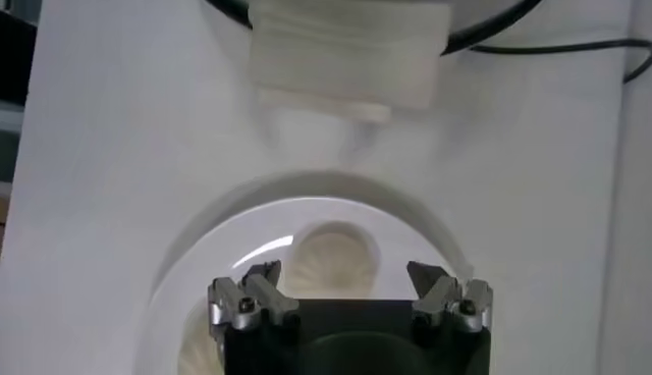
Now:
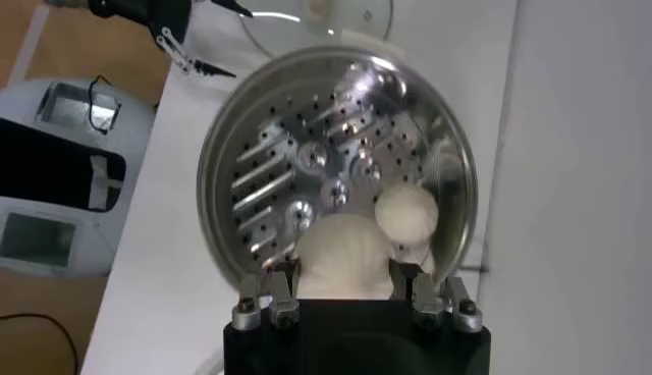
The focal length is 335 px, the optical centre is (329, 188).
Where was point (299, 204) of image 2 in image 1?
out of view
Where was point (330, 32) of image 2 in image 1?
out of view
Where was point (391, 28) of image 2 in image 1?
out of view
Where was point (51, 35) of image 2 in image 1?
out of view
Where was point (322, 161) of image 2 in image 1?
out of view
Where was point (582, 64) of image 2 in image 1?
out of view
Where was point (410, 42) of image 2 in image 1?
out of view
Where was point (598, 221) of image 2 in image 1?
out of view
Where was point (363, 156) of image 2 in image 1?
out of view
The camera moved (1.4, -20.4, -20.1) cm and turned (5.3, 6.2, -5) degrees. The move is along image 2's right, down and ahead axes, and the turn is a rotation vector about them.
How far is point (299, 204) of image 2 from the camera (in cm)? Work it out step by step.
Match in image 1: out of view, so can't triangulate
Estimated depth ≈ 40.3 cm
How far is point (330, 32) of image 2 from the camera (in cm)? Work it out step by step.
Match in image 1: out of view, so can't triangulate
Estimated depth ≈ 58.8 cm
